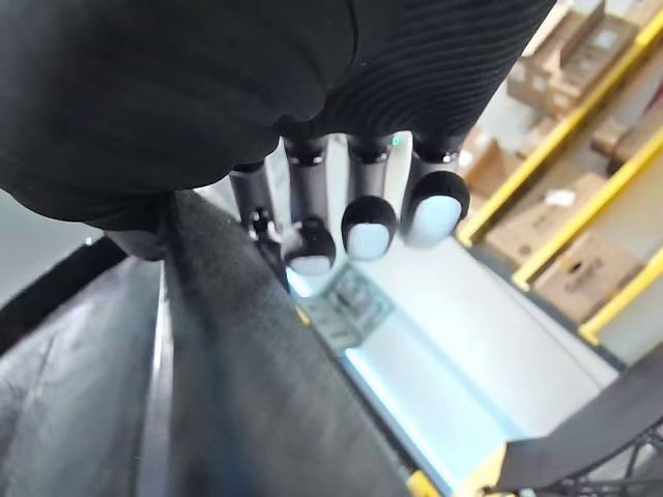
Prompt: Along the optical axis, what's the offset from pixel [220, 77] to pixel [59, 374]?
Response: Around 5.2 in deeper.

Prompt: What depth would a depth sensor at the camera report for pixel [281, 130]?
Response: Pixel [281, 130] sits about 3.8 in away.

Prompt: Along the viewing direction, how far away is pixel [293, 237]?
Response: 4.8 in.

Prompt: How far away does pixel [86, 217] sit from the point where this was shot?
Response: I'd estimate 2.8 in.

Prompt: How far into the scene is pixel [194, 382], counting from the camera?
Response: It's 3.2 in away.

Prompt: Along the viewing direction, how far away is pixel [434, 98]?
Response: Maybe 3.1 in.

